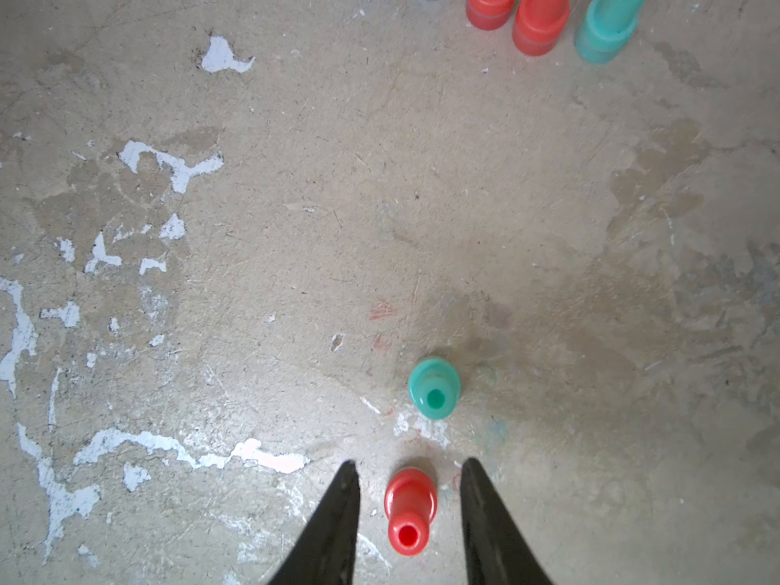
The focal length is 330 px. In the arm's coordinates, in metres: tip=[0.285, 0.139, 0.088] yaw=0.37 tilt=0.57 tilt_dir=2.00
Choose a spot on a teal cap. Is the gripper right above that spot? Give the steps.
Teal cap: at (434, 384)
Where the gripper would land: (416, 411)
Error right in the image ≈ 0.008 m
Error up in the image ≈ 0.018 m
Image right, in the arm's axes = (cos(yaw), sin(yaw)) = (cos(0.37), sin(0.37)) = (0.932, 0.362)
Image up, in the arm's axes = (-sin(yaw), cos(yaw)) = (-0.362, 0.932)
Move = error right · image right + error up · image up = 0.008 · (0.932, 0.362) + 0.018 · (-0.362, 0.932) = (0.001, 0.020) m
New position = tip + move = (0.285, 0.139) + (0.001, 0.020) = (0.286, 0.159) m
Distance to move = √(0.001² + 0.020²) = 0.02002 m
Lined up (within 0.02 m)? 0.02002 ≥ 0.02, so no
